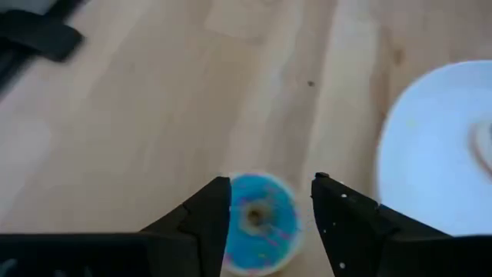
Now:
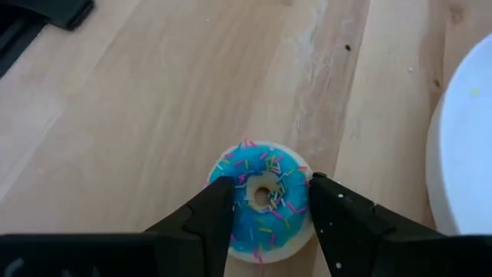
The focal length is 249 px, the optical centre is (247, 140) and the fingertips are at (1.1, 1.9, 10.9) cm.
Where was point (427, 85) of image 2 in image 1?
[375, 117]
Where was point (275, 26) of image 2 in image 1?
[251, 64]
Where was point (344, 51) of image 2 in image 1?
[308, 87]
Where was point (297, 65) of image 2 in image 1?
[269, 98]
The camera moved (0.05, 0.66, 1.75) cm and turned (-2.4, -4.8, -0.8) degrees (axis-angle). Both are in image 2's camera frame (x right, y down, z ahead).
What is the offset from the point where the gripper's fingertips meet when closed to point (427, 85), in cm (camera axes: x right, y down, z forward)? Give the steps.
Same point in image 1: (375, 117)
Lens distortion: small
Corrected for the turn = (375, 117) rotated by (2.4, 4.8, 0.8) degrees = (404, 107)
Shift in x = 404 - 427 = -23 px
Pixels from centre = 404 - 247 = 157 px
Depth = (focal length * move right - pixels from centre * move ahead) / shift = (249 * 0.05 - 157 * 1.75) / (-23) = (12.45 - 274.75) / (-23) = -262.3 / (-23) = 11.4 cm
Right of the camera: about 8.4 cm
Down from the camera: about -2.5 cm
From the fingertips = (right, down, depth) - fingertips = (8.4, -2.5, 11.4) - (1.1, 1.9, 10.9) = (7.3, -4.4, 0.5) cm
Would closing now pinch that exact spot? no
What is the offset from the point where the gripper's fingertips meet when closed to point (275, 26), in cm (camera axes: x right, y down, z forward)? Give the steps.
Same point in image 1: (251, 64)
Lens distortion: small
Corrected for the turn = (251, 64) rotated by (2.4, 4.8, 0.8) degrees = (273, 52)
Shift in y = 52 - 26 = 26 px
Pixels from centre = 52 - 140 = -88 px
Depth = (focal length * move down - pixels from centre * move ahead) / shift = (249 * 0.66 - (-88) * 1.75) / 26 = (164.34 - (-154)) / 26 = 318.34 / 26 = 12.2 cm
Right of the camera = (x - centre x) * depth / focal length = (275 - 247) * 12.2 / 249 = 1.4 cm
Down from the camera = (y - centre y) * depth / focal length = (26 - 140) * 12.2 / 249 = -5.6 cm
From the fingertips = (right, down, depth) - fingertips = (1.4, -5.6, 12.2) - (1.1, 1.9, 10.9) = (0.3, -7.5, 1.3) cm
Would closing now pinch that exact spot? no
